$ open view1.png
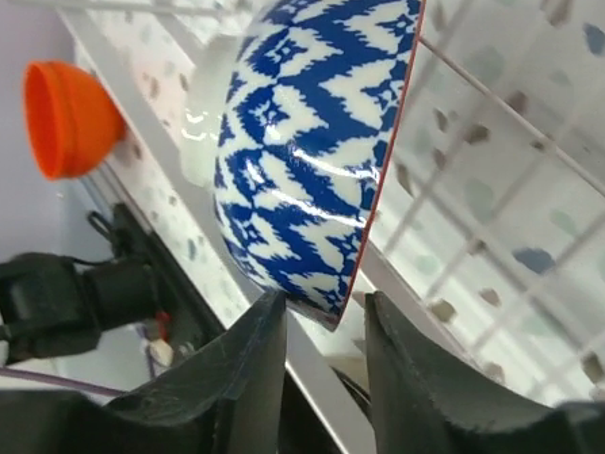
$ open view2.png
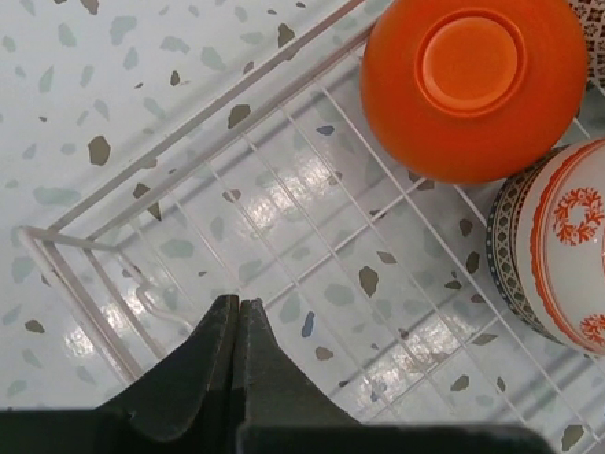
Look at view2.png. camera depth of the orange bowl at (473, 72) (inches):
9
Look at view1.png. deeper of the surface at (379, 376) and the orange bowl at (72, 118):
orange bowl at (72, 118)
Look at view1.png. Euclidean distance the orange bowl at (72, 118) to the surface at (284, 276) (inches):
16
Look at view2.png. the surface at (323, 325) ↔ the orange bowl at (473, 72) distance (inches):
7
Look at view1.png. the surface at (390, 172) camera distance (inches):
11
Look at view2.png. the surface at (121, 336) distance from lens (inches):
13
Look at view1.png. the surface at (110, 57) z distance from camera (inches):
11
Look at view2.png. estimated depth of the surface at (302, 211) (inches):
13
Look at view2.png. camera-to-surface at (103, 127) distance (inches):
13
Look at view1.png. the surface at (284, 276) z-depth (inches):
5
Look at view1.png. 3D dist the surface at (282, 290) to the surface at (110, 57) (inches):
8
